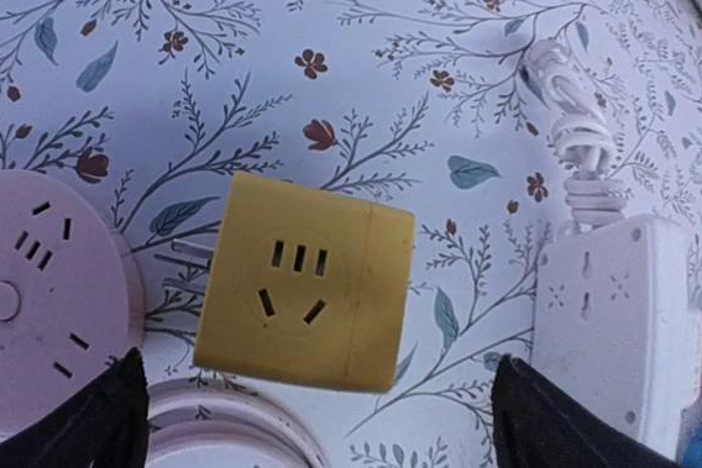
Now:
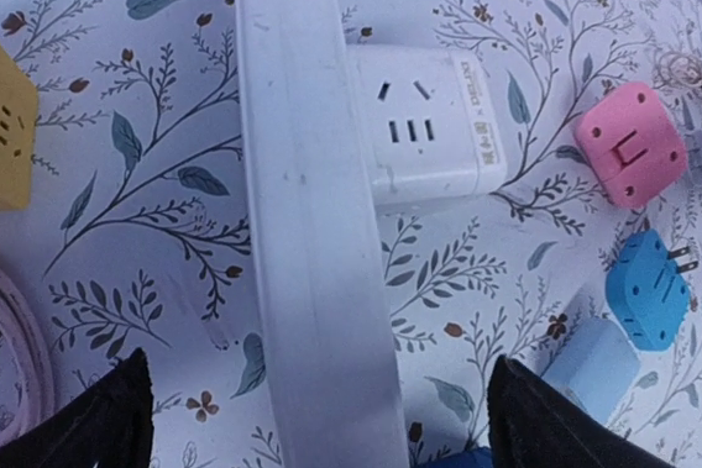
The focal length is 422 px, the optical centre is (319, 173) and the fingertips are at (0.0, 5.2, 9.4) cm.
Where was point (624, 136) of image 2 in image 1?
out of view
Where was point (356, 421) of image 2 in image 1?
out of view
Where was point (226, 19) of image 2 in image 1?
[528, 212]
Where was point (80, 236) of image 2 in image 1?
[392, 404]
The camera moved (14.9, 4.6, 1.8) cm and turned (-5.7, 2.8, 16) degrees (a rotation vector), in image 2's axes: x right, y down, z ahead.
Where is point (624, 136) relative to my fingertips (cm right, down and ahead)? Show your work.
In image 1: out of view, so can't triangulate
Depth by eye ≈ 19.4 cm
Right of the camera ≈ 17.2 cm
Down from the camera ≈ -2.1 cm
From the fingertips = (right, down, depth) - fingertips = (17.2, -2.1, 19.4) - (0.0, 5.2, 9.4) = (17.2, -7.3, 10.0) cm
Between the fingers? no
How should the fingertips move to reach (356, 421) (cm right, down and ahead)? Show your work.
In image 1: out of view, so can't triangulate
Depth by eye ≈ 8.4 cm
Right of the camera ≈ 0.9 cm
Down from the camera ≈ 5.6 cm
From the fingertips = (right, down, depth) - fingertips = (0.9, 5.6, 8.4) - (0.0, 5.2, 9.4) = (0.9, 0.4, -1.0) cm
Between the fingers? yes
